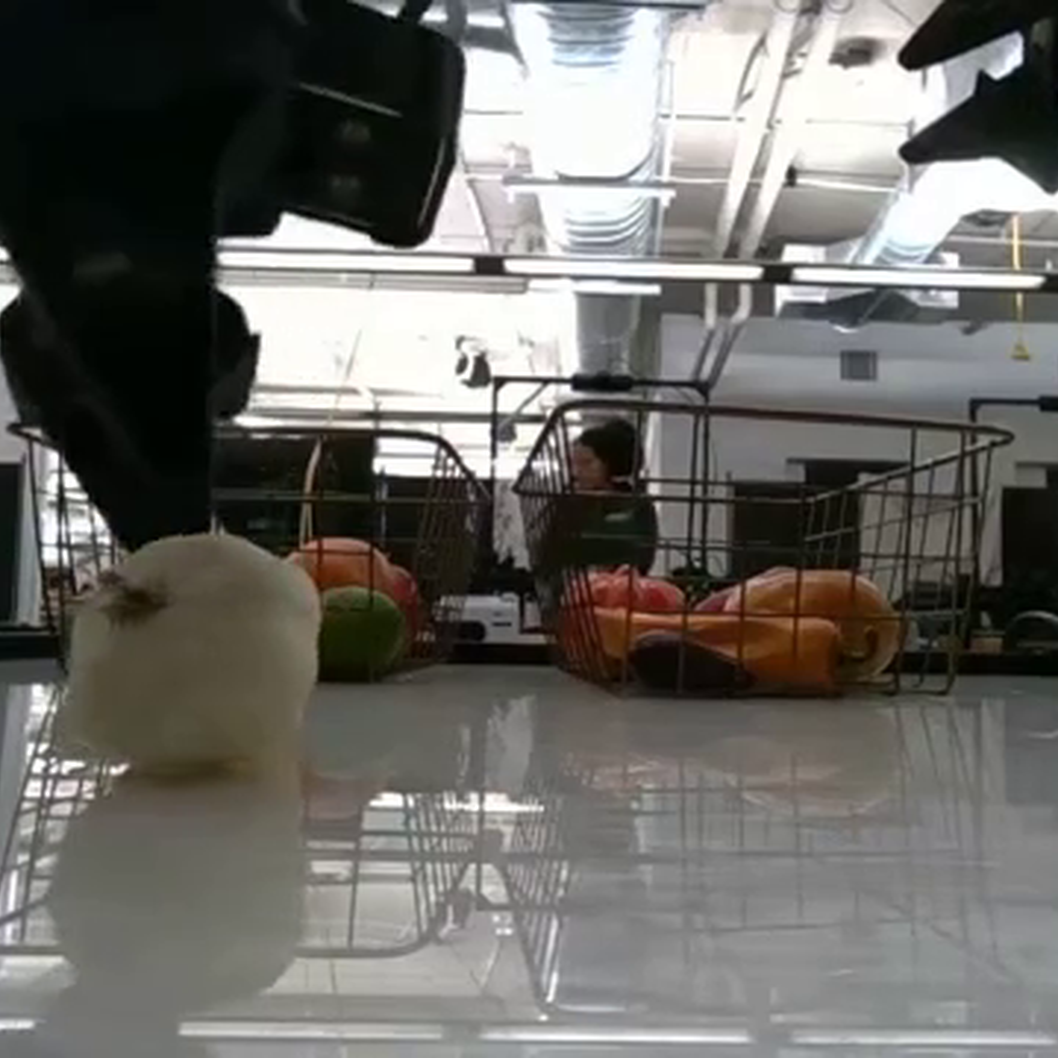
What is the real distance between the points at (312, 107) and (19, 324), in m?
0.099
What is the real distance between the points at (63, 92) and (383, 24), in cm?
9.1
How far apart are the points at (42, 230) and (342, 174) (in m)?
0.097
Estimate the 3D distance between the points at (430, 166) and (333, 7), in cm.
4.1
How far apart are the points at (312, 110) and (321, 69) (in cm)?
1.0
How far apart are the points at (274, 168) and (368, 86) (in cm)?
3.8
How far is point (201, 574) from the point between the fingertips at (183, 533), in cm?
2.8
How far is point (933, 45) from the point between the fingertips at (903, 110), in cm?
3.7
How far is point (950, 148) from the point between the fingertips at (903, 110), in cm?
3.7
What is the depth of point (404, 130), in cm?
23.1
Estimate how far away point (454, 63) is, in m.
0.238
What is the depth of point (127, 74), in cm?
16.4
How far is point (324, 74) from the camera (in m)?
0.219
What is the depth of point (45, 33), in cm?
15.2
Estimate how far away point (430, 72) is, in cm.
23.2
